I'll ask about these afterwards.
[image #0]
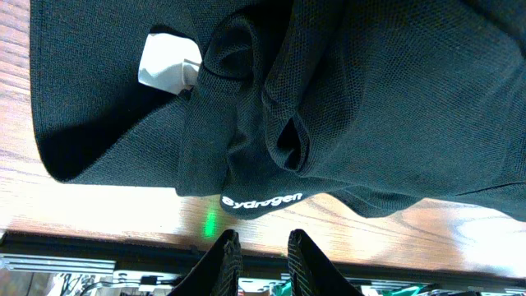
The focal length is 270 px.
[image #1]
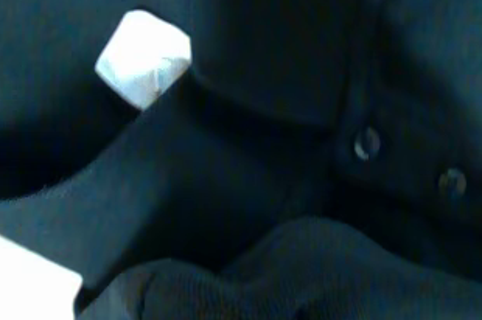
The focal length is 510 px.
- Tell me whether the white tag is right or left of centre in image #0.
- left
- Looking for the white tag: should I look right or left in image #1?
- left
